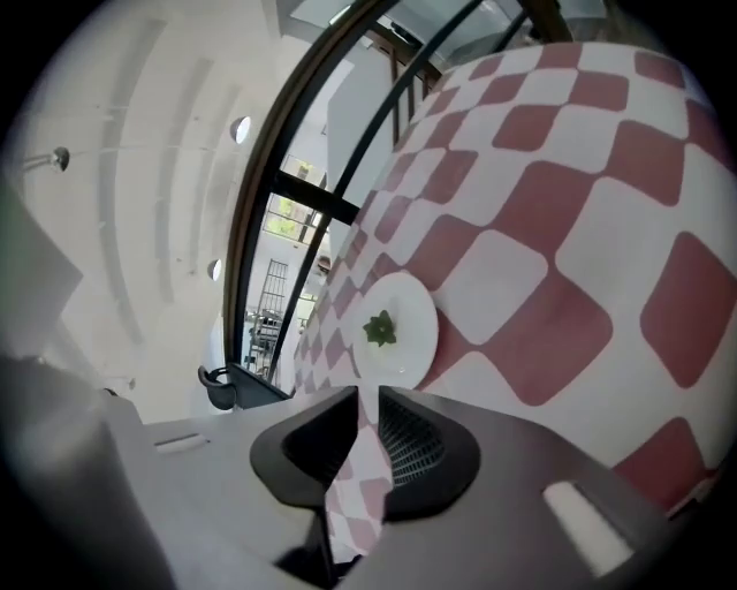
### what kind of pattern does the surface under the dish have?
it has a checkered pattern of dusky red and white squares with rounded corners.

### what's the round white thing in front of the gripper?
a plate

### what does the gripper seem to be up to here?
picking up or placing the small green item

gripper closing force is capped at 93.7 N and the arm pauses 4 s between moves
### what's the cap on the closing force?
93.7 N

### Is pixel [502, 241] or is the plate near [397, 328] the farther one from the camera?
the plate near [397, 328]

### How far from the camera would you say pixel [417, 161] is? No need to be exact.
24 centimetres

